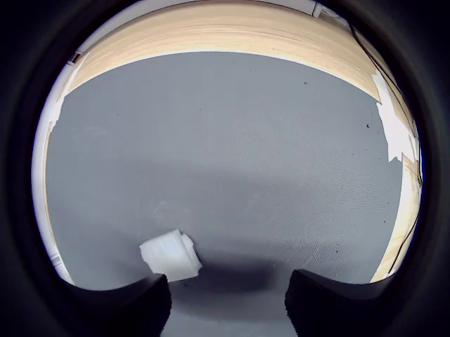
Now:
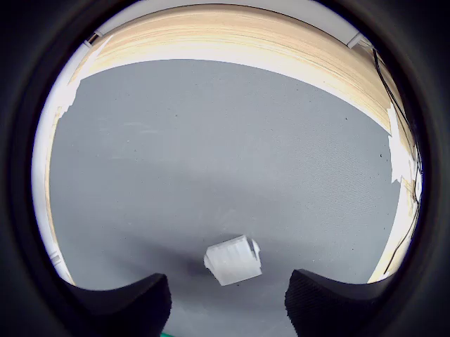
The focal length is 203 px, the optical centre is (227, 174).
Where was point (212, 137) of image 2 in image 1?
[143, 129]
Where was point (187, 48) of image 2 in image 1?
[134, 52]
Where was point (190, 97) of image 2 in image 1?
[129, 95]
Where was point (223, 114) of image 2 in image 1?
[153, 104]
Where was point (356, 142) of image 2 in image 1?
[324, 110]
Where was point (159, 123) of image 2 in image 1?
[106, 124]
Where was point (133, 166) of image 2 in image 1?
[91, 165]
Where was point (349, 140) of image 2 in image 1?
[311, 108]
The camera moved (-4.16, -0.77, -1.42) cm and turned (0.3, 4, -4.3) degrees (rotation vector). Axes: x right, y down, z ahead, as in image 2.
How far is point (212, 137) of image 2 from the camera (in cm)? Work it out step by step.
Match in image 1: (143, 129)
Lens distortion: too large to triangulate
Depth ≈ 10.6 cm
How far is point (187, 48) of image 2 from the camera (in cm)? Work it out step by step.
Match in image 1: (134, 52)
Lens distortion: too large to triangulate
Depth ≈ 10.7 cm
